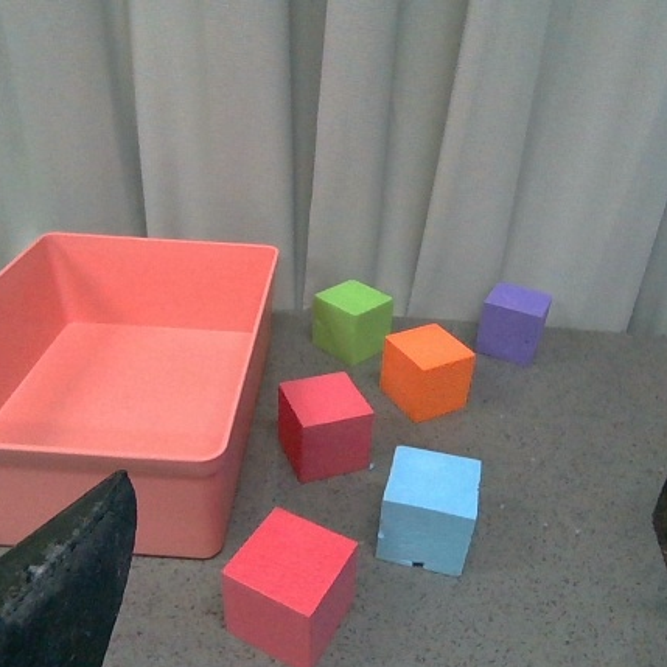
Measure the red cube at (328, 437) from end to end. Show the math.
Physical size ≈ 8.1 cm
Edge pixels: (317, 377), (336, 475)
Size in pixels = √((336 − 317)² + (475 − 377)²) = 100 px
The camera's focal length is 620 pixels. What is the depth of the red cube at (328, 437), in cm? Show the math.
Depth = focal length × physical size / size in pixels = 620 × 8.1 / 100 = 50.2 cm
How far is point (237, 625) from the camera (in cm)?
37.5
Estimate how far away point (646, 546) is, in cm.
46.4
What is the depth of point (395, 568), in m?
0.436
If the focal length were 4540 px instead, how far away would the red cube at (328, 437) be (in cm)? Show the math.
Depth = focal length × physical size / size in pixels = 4540 × 8.1 / 100 = 367.7 cm
